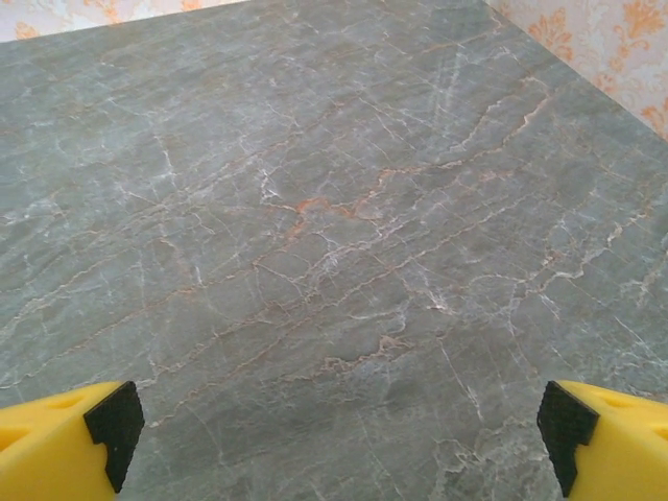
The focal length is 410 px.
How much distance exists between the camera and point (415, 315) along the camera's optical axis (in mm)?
168

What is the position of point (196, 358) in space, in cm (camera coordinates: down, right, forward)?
(4.4, -5.6, 16.0)

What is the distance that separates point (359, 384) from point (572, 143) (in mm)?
184

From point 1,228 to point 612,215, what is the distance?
1.001 feet

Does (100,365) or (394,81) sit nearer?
(100,365)

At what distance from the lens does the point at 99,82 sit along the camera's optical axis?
0.944 ft

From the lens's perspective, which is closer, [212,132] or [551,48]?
[212,132]

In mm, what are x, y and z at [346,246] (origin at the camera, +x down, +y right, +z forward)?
(0, 4, 191)

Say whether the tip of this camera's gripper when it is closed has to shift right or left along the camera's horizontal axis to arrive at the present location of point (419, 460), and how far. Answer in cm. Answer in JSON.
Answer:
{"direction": "right", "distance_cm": 2.7}

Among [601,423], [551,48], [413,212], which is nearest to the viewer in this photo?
[601,423]

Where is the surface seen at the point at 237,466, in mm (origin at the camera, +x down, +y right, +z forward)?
(74, -34, 136)

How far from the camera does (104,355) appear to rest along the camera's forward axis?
0.162 metres

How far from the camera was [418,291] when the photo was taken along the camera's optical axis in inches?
6.90

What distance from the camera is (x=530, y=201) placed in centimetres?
20.4

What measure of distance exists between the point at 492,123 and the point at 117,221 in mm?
216

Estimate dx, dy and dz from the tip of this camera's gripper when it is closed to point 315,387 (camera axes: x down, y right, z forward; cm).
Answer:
(1.7, -0.9, 5.8)

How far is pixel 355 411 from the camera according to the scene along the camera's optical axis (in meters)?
0.146

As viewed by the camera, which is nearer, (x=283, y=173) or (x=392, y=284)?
(x=392, y=284)

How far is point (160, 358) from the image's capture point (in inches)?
6.33

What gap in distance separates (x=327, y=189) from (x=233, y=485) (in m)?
0.139

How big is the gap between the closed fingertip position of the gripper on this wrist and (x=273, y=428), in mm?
62

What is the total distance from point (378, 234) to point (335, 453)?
3.83 inches

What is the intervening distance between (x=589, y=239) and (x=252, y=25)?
0.297 m

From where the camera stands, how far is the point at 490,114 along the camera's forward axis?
249 mm

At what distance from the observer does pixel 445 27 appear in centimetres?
31.9

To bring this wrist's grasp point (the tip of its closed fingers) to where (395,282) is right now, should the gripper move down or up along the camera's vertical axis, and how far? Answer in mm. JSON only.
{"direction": "up", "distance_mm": 20}

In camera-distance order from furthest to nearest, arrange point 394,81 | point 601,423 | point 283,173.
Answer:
1. point 394,81
2. point 283,173
3. point 601,423
